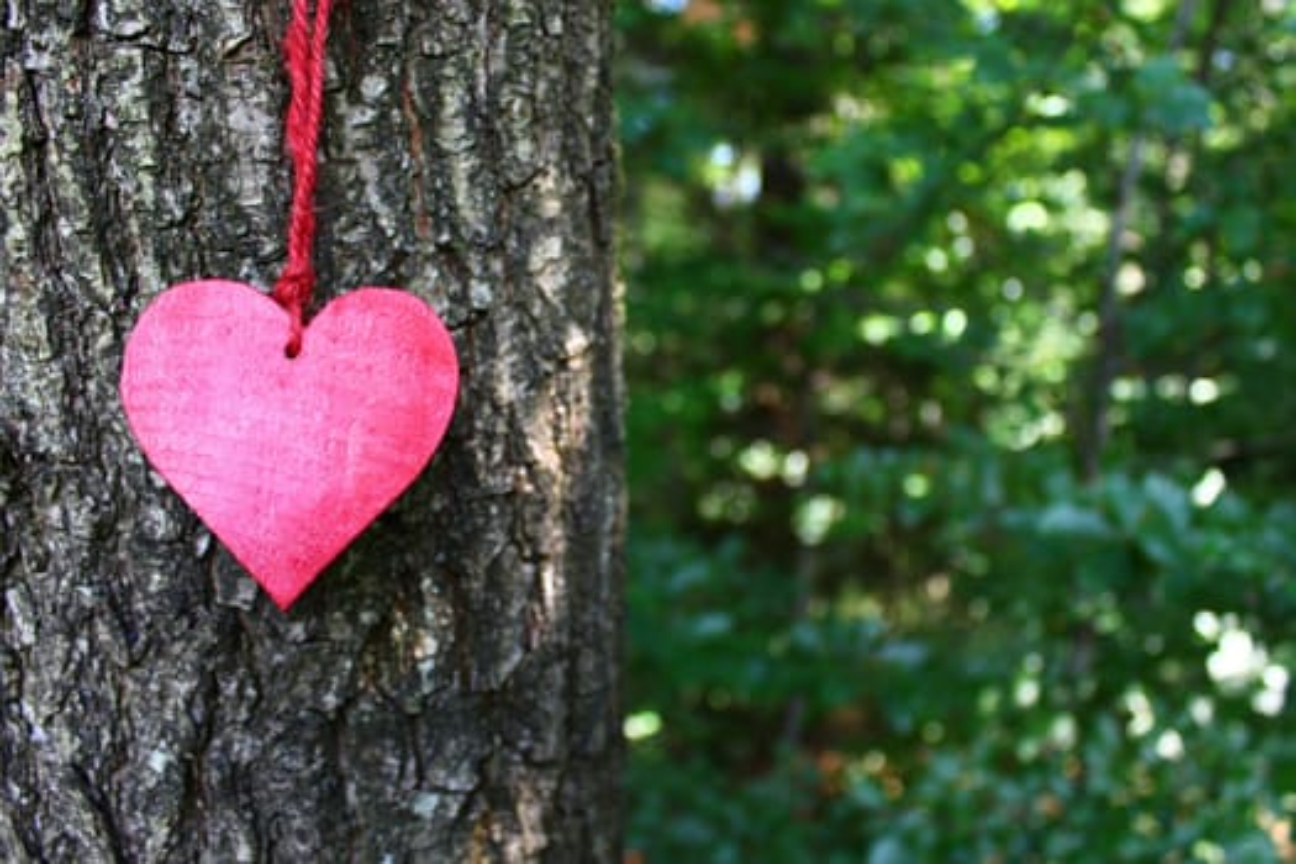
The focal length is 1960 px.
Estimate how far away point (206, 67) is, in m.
0.47
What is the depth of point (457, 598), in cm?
51.8
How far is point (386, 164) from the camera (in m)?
0.49
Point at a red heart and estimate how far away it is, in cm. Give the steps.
Position in the image: (287, 415)
Edge pixels: (127, 408), (448, 423)
Size in pixels = sqrt((448 - 127)**2 + (423 - 408)**2) = 321 px
True size ~ 7.8 cm
Depth = focal length * true size / size in pixels = 1960 * 7.8 / 321 = 47.6 cm
